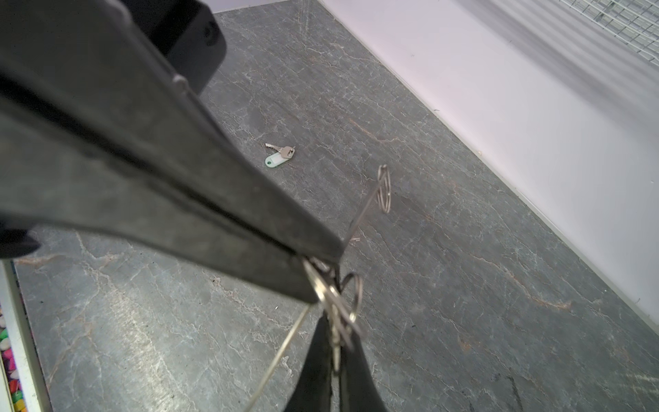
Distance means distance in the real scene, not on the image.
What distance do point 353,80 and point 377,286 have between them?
42.2 centimetres

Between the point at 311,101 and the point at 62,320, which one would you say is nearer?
the point at 62,320

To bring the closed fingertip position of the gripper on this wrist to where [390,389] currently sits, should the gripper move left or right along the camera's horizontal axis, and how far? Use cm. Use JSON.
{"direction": "right", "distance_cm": 7.2}

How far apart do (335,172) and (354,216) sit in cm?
8.4

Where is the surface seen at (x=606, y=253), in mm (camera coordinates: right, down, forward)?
(507, 98, 428)

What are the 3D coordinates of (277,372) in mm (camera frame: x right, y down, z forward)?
(-64, 190, 269)

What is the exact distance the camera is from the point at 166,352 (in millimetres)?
260

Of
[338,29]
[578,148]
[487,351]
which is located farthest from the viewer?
[338,29]

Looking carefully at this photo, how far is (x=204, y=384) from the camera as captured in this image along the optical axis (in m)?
0.255

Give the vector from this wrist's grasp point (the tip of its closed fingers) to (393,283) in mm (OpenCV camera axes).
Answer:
(91, 68, 249)

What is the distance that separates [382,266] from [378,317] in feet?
0.215

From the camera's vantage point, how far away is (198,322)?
10.95 inches

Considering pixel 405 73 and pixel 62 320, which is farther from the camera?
pixel 405 73

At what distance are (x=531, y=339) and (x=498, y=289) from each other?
73mm

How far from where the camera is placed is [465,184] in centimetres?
45.7

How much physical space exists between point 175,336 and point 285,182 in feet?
0.764

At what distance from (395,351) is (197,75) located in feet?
1.133

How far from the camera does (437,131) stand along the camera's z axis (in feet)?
1.675

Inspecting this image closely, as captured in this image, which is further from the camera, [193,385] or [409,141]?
[409,141]

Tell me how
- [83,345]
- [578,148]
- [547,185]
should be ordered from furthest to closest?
[547,185], [578,148], [83,345]

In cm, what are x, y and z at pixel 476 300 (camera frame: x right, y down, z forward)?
(22.2, 14.8, 35.7)

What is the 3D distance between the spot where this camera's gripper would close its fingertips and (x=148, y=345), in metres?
0.285

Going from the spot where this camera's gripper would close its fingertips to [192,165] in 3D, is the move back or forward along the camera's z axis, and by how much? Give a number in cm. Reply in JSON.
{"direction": "back", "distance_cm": 5.7}

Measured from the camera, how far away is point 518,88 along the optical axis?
0.425 m

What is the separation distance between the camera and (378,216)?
15.29 inches

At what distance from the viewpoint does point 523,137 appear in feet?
1.478

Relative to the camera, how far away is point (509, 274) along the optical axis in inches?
15.30
